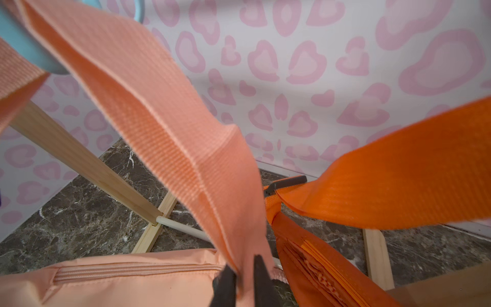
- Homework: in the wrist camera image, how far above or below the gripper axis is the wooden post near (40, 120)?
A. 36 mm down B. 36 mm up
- B
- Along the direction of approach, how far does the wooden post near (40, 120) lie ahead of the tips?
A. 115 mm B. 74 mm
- A
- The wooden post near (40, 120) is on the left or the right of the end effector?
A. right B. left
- B
